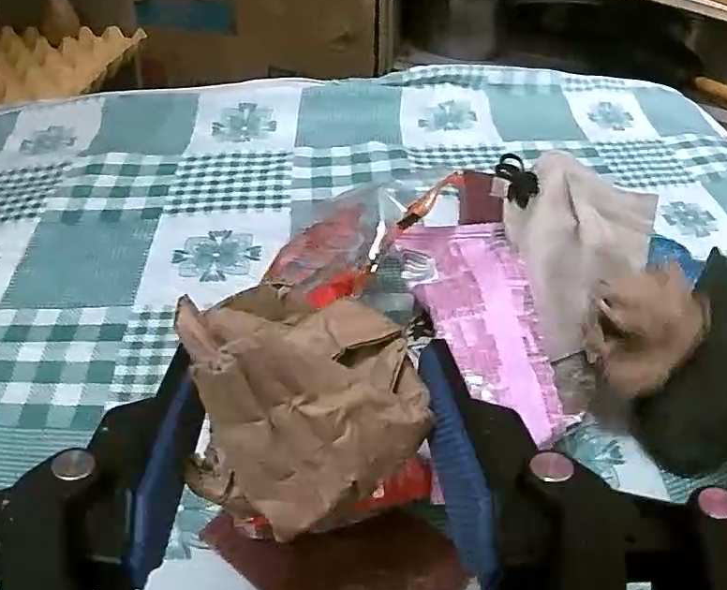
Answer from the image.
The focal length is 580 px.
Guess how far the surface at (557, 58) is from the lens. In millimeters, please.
It's roughly 910 millimeters from the lens.

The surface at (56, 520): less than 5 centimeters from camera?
No.

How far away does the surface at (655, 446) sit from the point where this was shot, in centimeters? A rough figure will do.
Roughly 22 centimeters from the viewpoint.

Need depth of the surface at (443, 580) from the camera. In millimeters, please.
Around 183 millimeters.

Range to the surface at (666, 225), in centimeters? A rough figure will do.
It's roughly 35 centimeters from the lens.

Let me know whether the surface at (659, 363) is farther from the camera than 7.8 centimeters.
Yes.

